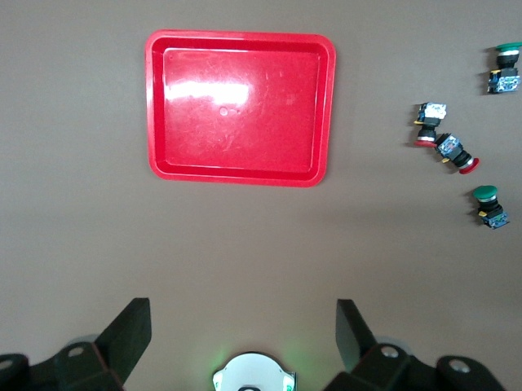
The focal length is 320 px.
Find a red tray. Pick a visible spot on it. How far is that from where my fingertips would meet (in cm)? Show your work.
Where the fingertips would meet: pixel (243, 318), depth ≈ 16.4 cm
Red tray: pixel (240, 101), depth ≈ 58.9 cm
Ahead = object depth - fingertip depth = 58.9 - 16.4 = 42.5 cm
Right of the fingertips ≈ -3.3 cm
Down from the fingertips ≈ -24.5 cm
Total distance = √(ahead² + right² + down²) = √(42.5² + (-3.3)² + (-24.5)²) = 49.2 cm
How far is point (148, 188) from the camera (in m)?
0.640
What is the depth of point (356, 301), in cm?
68.0
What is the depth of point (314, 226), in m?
0.643
